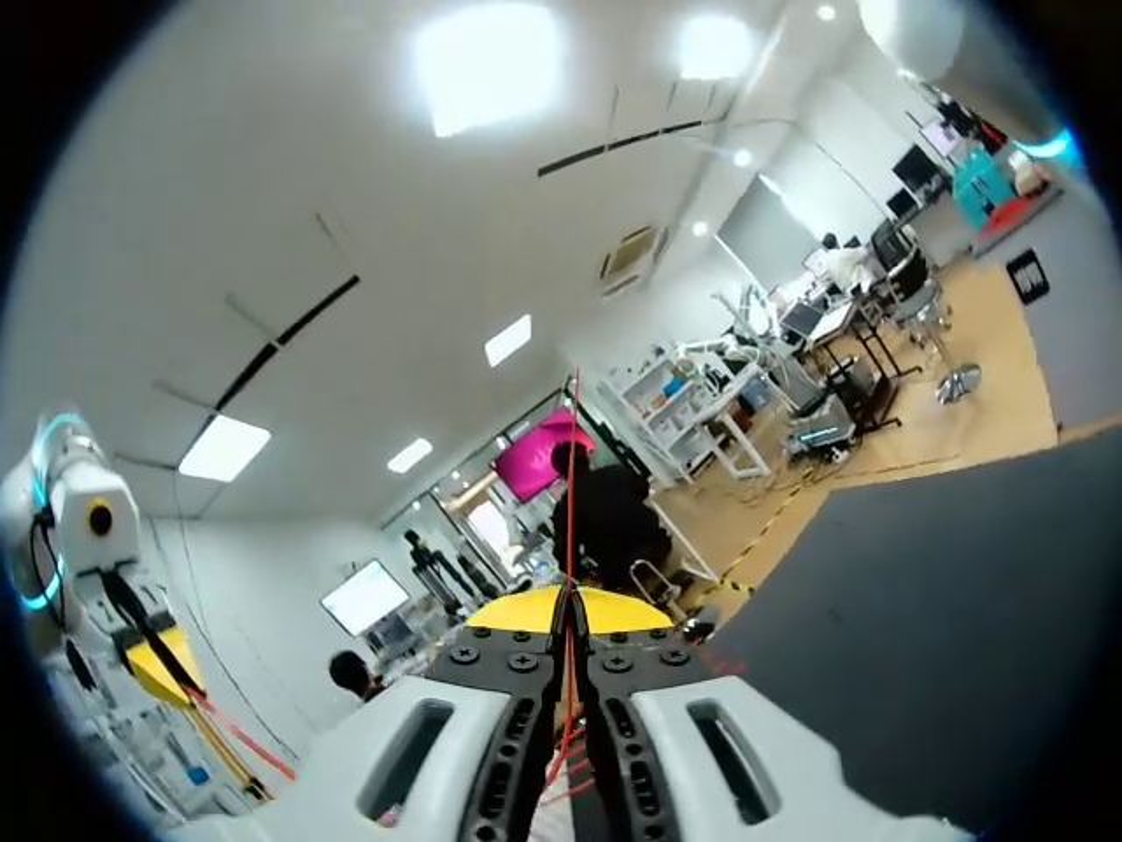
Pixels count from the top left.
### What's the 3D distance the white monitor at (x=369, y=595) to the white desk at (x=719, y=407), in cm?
301.3 cm.

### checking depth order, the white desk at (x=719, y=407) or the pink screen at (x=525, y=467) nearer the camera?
The pink screen.

